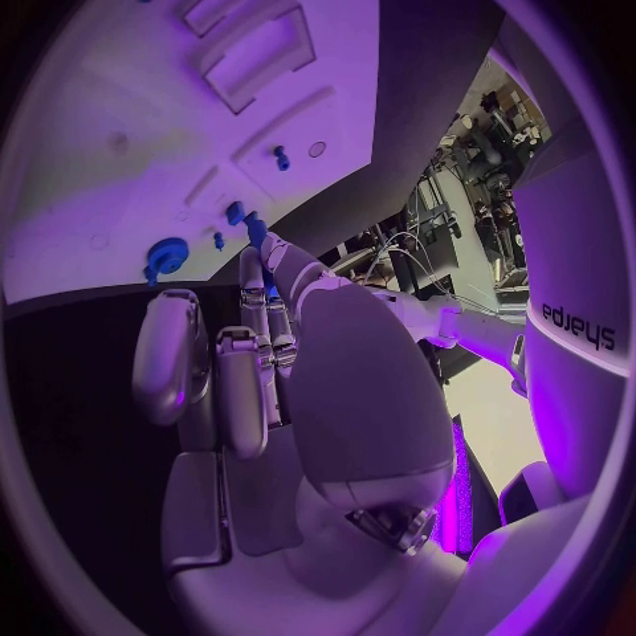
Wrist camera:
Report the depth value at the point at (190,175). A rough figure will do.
Around 128 mm.

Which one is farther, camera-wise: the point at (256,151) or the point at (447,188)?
My answer is the point at (447,188).

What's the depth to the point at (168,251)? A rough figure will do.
It's roughly 186 mm from the lens.

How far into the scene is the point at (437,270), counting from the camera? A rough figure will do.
Around 1299 mm.

